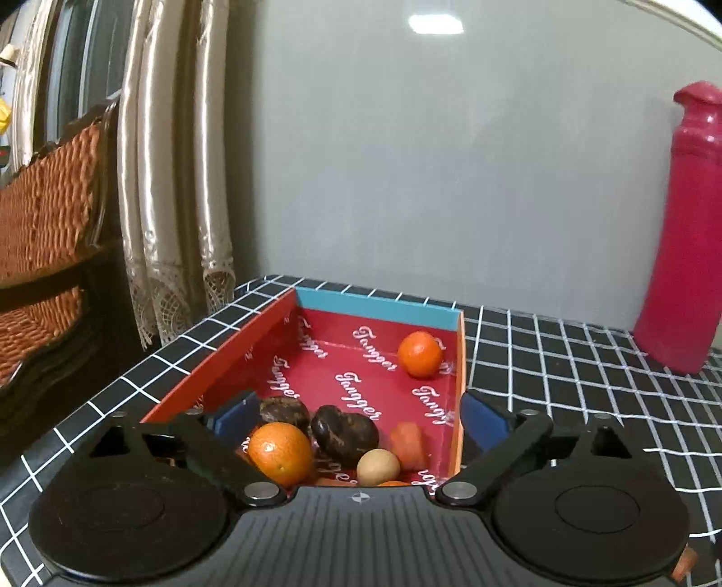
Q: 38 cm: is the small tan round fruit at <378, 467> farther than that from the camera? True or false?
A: False.
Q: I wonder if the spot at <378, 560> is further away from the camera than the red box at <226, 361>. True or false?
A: False.
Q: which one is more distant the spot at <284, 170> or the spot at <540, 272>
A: The spot at <284, 170>.
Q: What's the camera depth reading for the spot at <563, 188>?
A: Around 37.8 cm.
